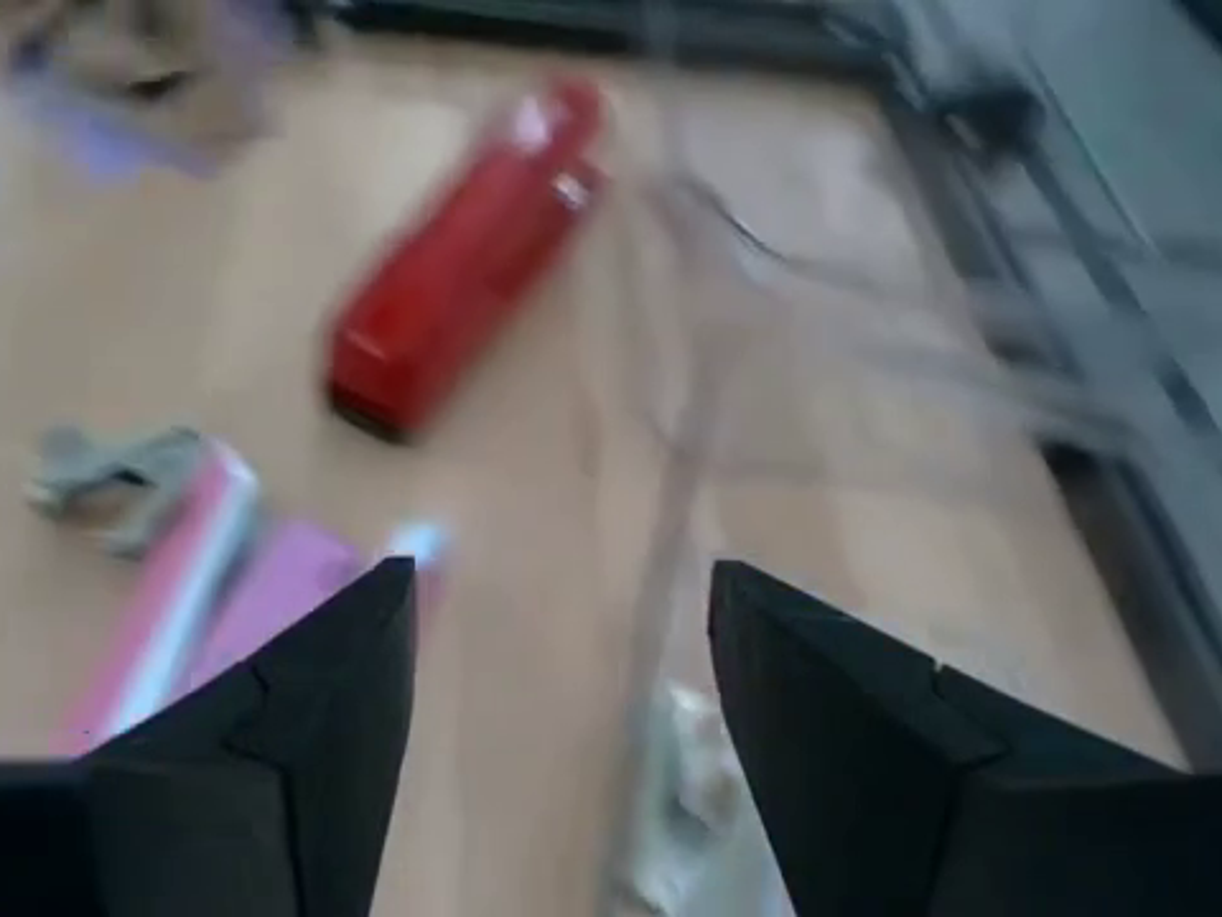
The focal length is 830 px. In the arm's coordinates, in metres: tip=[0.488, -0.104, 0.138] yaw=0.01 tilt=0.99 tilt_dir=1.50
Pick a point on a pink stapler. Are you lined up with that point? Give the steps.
Pink stapler: pixel (192, 625)
Going straight down, the gripper lands at: (468, 831)
Error right in the picture: about -0.078 m
Error up in the picture: about 0.043 m
Picture right, in the arm's axes = (cos(yaw), sin(yaw)) = (cos(0.01), sin(0.01)) = (1.000, 0.010)
Picture up, in the arm's axes = (-sin(yaw), cos(yaw)) = (-0.010, 1.000)
Move = error right * picture right + error up * picture up = -0.078 * (1.000, 0.010) + 0.043 * (-0.010, 1.000) = (-0.078, 0.042) m
Goal = tip + move = (0.488, -0.104) + (-0.078, 0.042) = (0.410, -0.062) m
Length of the move = sqrt((-0.078)^2 + 0.042^2) = 0.089 m
Lined up (within 0.02 m)? 0.089 >= 0.02, so no
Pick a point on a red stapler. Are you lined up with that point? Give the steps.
Red stapler: pixel (464, 255)
Going straight down, the gripper lands at: (468, 831)
Error right in the picture: about -0.010 m
Error up in the picture: about 0.173 m
Picture right, in the arm's axes = (cos(yaw), sin(yaw)) = (cos(0.01), sin(0.01)) = (1.000, 0.010)
Picture up, in the arm's axes = (-sin(yaw), cos(yaw)) = (-0.010, 1.000)
Move = error right * picture right + error up * picture up = -0.010 * (1.000, 0.010) + 0.173 * (-0.010, 1.000) = (-0.012, 0.173) m
Goal = tip + move = (0.488, -0.104) + (-0.012, 0.173) = (0.476, 0.069) m
Length of the move = sqrt((-0.012)^2 + 0.173^2) = 0.173 m
Lined up (within 0.02 m)? 0.173 >= 0.02, so no
